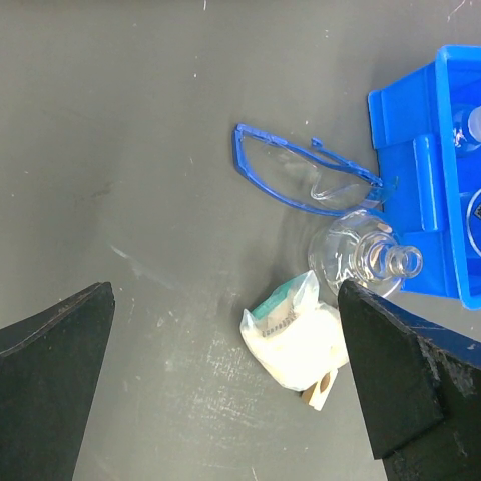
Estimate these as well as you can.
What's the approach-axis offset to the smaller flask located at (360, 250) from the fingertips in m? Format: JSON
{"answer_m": 0.100}
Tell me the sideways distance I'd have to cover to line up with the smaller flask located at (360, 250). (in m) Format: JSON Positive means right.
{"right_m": 0.100}
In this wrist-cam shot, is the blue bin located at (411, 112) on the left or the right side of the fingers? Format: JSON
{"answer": "right"}
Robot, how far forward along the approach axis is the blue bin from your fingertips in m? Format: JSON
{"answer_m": 0.208}
